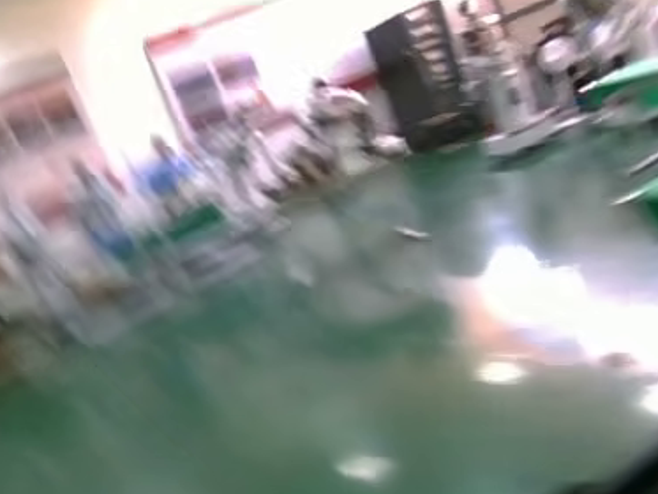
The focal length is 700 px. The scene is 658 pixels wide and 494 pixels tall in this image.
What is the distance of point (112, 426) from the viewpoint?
12.365 ft

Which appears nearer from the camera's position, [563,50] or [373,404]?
[373,404]

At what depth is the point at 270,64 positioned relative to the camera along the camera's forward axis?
7.81 metres

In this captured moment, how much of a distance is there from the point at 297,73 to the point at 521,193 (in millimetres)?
3474

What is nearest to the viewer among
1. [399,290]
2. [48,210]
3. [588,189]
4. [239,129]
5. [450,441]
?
[450,441]

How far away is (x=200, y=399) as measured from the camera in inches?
144.90

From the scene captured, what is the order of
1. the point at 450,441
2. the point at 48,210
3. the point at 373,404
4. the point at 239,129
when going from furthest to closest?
the point at 239,129
the point at 48,210
the point at 373,404
the point at 450,441

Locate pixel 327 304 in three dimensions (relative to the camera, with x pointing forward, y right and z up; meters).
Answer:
(4.455, -0.016, -0.373)

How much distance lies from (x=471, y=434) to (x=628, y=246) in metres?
1.62

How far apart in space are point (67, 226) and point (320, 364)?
12.756ft

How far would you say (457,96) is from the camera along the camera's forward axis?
750.4 cm

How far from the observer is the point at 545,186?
5.24 metres

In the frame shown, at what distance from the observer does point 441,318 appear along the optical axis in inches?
139.90

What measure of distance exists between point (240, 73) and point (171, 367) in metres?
4.24

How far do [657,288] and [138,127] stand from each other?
18.800 feet

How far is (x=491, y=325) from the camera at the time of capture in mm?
3233

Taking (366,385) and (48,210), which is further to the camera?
(48,210)

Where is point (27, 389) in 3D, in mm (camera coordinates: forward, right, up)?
(5171, -2349, -1101)

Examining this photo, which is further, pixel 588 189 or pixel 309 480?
pixel 588 189

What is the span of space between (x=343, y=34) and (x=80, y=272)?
3935mm

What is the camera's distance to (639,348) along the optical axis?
2.52 meters

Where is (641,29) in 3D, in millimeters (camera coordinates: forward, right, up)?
(5746, 2445, 1698)

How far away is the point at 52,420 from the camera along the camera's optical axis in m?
4.25
